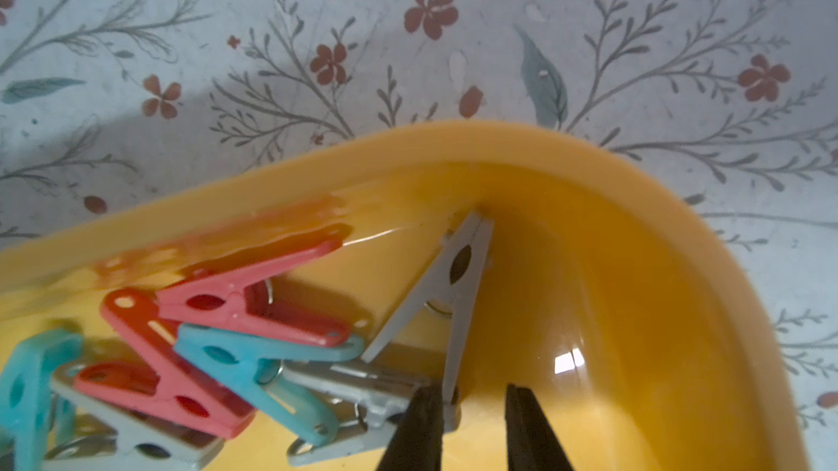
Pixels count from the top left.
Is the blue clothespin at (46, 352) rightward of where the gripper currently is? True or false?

False

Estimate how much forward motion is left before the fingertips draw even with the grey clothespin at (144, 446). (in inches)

0.3 inches

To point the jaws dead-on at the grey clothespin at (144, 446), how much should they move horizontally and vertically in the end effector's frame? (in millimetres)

105 millimetres left, 28 millimetres down

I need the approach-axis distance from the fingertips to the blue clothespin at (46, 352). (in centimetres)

2.1 centimetres

